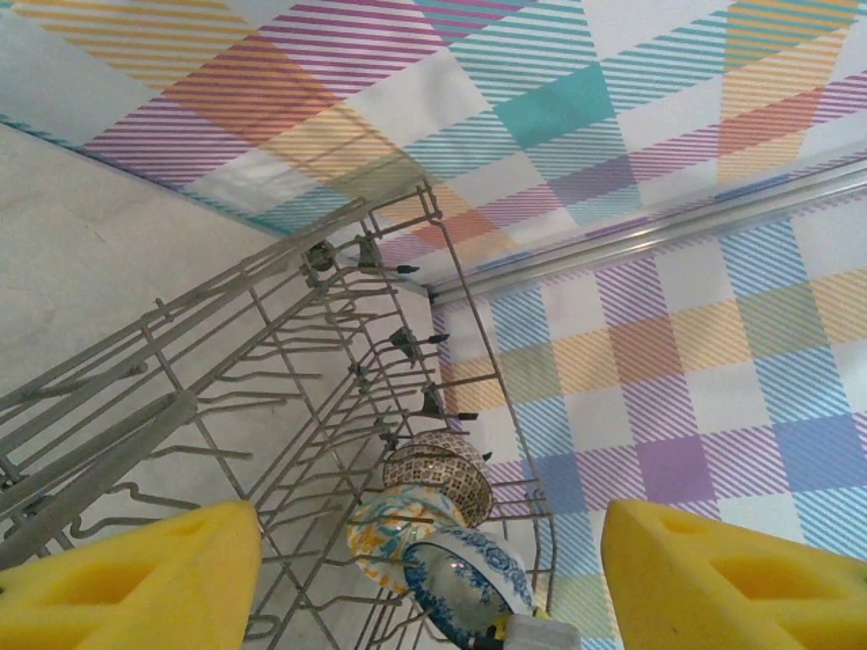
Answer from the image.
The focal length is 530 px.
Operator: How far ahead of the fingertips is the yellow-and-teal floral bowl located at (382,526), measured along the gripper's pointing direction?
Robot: roughly 0.265 metres
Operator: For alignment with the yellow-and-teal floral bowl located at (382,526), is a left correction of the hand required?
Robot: yes
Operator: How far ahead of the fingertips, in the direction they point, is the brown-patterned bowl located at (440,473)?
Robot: roughly 0.332 metres
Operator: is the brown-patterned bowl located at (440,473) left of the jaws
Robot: no
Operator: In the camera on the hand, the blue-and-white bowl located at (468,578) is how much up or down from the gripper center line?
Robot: down 0.263 metres
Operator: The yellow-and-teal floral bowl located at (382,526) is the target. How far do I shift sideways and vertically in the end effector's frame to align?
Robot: left 0.037 metres / down 0.280 metres
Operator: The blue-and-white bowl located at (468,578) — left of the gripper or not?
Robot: no
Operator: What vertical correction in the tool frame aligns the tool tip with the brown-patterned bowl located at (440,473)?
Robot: down 0.280 metres
